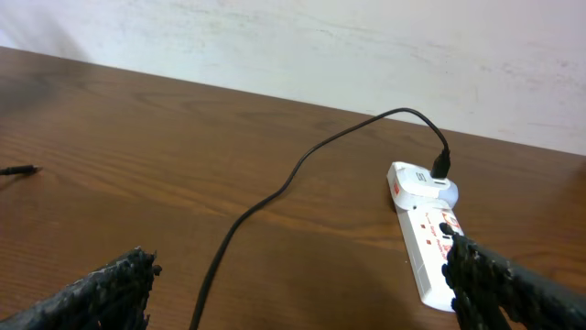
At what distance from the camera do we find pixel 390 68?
1.824ft

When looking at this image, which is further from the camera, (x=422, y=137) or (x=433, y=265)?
(x=422, y=137)

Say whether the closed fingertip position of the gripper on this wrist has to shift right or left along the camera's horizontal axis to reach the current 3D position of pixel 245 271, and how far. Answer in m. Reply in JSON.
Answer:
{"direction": "left", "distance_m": 0.041}

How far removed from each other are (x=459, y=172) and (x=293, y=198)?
0.290 metres

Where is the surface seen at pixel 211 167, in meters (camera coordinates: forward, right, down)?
(0.395, -0.104, 0.005)

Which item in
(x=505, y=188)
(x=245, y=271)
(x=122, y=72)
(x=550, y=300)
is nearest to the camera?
(x=550, y=300)

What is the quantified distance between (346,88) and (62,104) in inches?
19.32

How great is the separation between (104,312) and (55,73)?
0.659 meters

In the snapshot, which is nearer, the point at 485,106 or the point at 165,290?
the point at 165,290

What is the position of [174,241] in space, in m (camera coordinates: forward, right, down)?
(0.290, -0.113, 0.076)

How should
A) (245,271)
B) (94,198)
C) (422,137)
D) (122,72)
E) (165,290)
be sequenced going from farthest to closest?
(122,72) > (422,137) > (94,198) > (245,271) > (165,290)

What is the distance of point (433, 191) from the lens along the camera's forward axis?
325 millimetres

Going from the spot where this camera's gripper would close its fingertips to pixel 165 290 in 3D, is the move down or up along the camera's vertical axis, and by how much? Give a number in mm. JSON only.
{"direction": "down", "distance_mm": 72}

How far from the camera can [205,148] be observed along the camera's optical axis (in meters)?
0.427

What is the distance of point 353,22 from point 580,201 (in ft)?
1.515

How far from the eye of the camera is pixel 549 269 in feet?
1.096

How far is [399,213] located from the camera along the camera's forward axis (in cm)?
35.9

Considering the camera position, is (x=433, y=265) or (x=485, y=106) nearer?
(x=433, y=265)

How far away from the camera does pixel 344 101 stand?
0.601 meters

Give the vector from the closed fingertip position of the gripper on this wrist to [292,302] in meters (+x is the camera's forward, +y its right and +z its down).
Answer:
(0.161, 0.002, 0.085)

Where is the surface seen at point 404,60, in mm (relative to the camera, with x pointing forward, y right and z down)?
(545, 210, -191)

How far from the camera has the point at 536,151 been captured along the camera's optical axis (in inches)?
23.08

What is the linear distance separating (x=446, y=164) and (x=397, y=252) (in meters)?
0.113

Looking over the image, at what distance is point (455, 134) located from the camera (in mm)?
596

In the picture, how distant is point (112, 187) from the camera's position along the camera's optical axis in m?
0.338

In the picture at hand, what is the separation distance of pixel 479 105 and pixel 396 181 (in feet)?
1.163

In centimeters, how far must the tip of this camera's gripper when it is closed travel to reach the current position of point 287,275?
19.5
